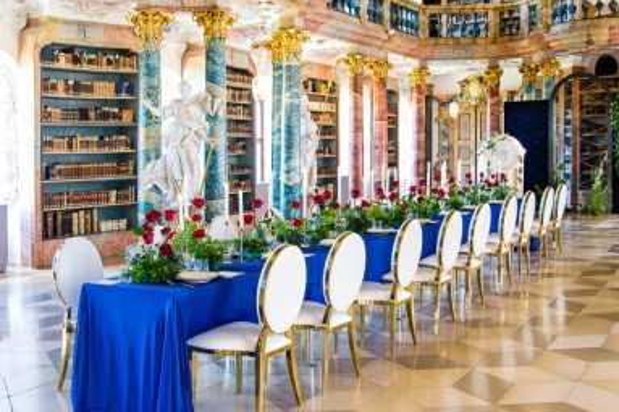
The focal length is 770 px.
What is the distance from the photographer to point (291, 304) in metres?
4.50

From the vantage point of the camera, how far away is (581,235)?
13.6 meters

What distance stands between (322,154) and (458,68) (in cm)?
481

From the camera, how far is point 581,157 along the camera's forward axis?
1898cm

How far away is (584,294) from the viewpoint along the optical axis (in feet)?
26.3

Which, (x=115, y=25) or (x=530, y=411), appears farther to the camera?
(x=115, y=25)

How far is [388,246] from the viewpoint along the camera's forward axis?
6.82 metres

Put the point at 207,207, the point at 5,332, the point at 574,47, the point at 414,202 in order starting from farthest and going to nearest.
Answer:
the point at 574,47, the point at 207,207, the point at 414,202, the point at 5,332

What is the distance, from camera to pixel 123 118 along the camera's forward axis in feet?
38.2

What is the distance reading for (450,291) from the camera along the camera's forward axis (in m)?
6.83

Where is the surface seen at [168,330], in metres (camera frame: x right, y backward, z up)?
(-0.75, -4.12, -0.66)

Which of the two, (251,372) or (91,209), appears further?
(91,209)

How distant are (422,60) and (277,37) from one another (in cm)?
631

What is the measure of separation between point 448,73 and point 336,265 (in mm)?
17507

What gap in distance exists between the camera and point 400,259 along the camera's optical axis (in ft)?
18.7

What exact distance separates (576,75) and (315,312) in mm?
13787

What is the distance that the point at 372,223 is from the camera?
7452 mm

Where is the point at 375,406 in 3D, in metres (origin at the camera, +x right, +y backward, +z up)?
(0.39, -4.57, -1.19)

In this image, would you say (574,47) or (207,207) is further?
(574,47)

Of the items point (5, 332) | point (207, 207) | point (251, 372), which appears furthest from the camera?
point (207, 207)

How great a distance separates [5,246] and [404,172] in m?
11.8

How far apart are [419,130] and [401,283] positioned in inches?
501

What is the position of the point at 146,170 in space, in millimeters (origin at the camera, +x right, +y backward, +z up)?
(-1952, -9228, 427)
